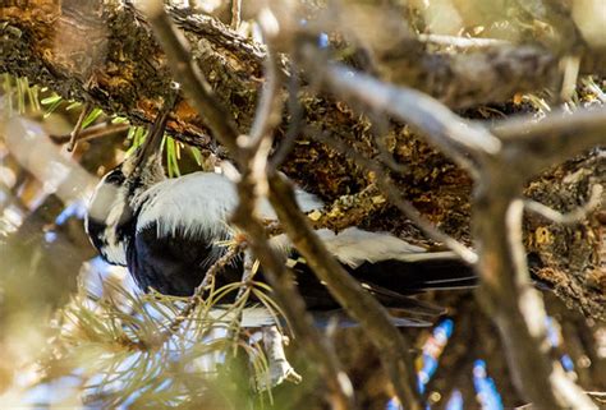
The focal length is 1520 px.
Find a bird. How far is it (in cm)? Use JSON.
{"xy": [200, 236], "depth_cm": 72.2}
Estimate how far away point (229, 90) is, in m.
0.62
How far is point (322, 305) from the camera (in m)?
0.70
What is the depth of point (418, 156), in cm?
61.1
